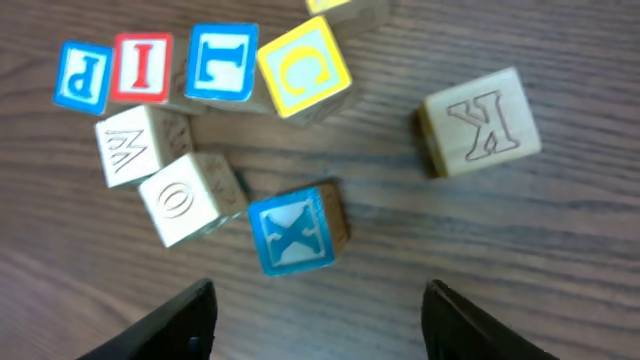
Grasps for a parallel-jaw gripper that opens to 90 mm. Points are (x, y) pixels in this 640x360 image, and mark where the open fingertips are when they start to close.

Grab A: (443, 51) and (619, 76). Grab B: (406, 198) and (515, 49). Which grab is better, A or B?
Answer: B

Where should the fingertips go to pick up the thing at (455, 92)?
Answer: [[401, 153], [538, 108]]

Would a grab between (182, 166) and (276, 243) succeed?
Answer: No

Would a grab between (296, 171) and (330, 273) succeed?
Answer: Yes

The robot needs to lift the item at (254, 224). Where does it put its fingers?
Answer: [[235, 253], [389, 188]]

